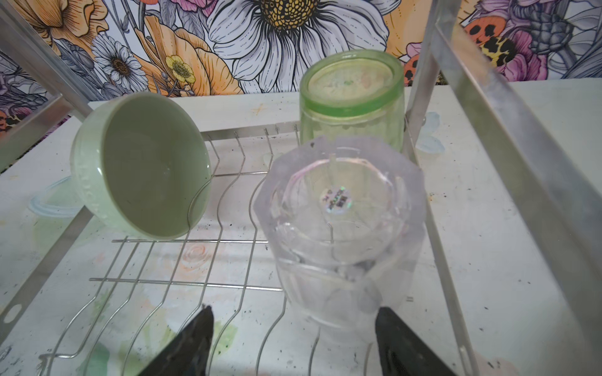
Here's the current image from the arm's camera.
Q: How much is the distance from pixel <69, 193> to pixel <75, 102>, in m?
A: Straight line: 0.258 meters.
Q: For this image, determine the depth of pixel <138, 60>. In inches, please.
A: Its depth is about 18.9 inches.
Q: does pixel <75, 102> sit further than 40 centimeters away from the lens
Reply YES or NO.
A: NO
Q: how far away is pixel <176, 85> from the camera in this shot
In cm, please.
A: Roughly 50.9 centimeters.
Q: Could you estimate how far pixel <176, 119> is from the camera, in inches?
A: That's 7.9 inches.
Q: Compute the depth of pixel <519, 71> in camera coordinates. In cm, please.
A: Its depth is about 32.9 centimeters.
